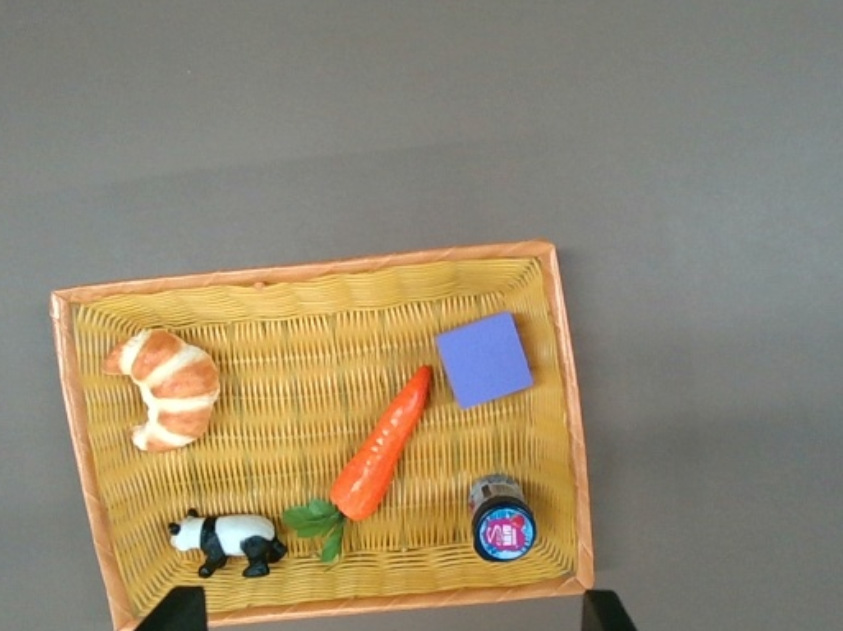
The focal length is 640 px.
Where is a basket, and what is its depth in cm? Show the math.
Location: (314, 345)
Endpoints: (77, 465), (579, 413)
Span in the image = √((579 − 77)² + (465 − 413)²) = 505 px
Actual span ≈ 39.6 cm
Distance from the camera = focal length × actual span ÷ span in the image = 640 × 39.6 ÷ 505 = 50.2 cm
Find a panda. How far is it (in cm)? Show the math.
Location: (244, 534)
Endpoints: (172, 541), (286, 551)
Span in the image = √((286 − 172)² + (551 − 541)²) = 114 px
Actual span ≈ 9.6 cm
Distance from the camera = focal length × actual span ÷ span in the image = 640 × 9.6 ÷ 114 = 53.9 cm
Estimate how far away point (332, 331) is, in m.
0.549
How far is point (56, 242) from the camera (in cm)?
54.5
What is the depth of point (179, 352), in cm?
50.8
